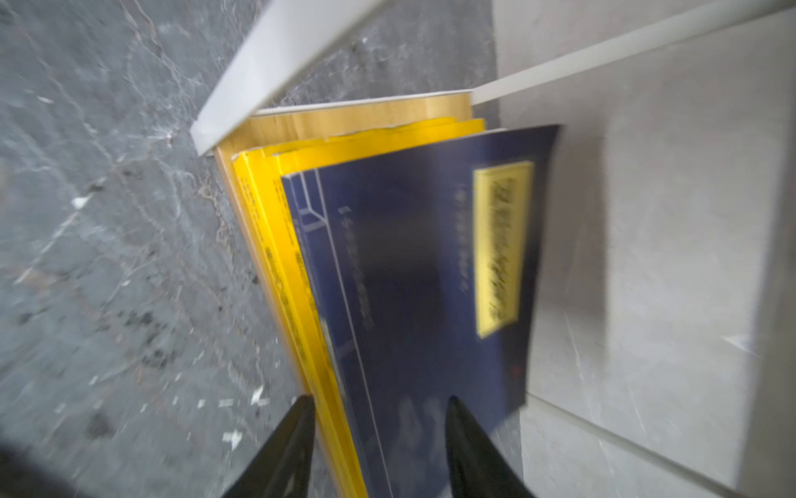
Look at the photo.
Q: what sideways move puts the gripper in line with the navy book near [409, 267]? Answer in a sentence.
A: The TCP must translate sideways to align with the navy book near [409, 267], by 1.5 cm to the right.
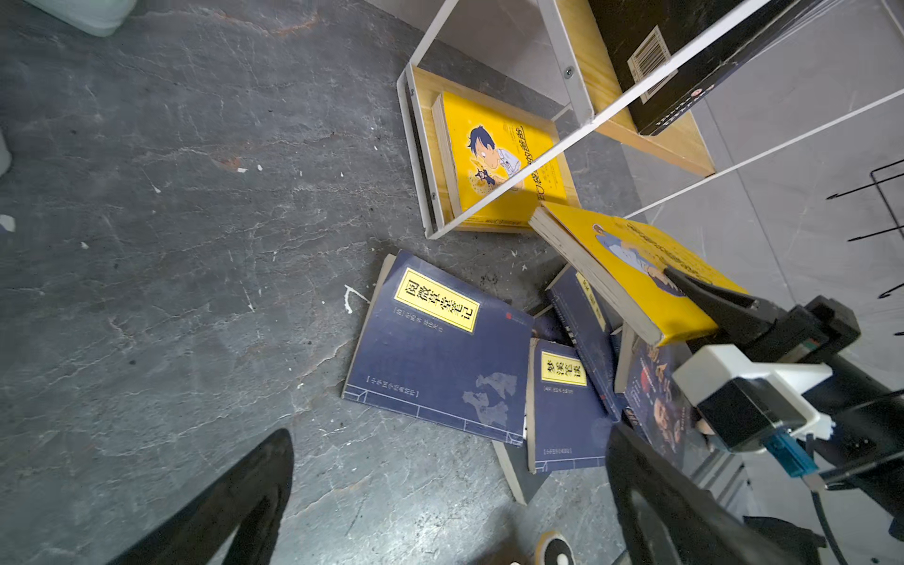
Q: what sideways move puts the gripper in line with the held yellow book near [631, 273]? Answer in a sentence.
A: The TCP must translate sideways to align with the held yellow book near [631, 273], by 13.8 cm to the right.
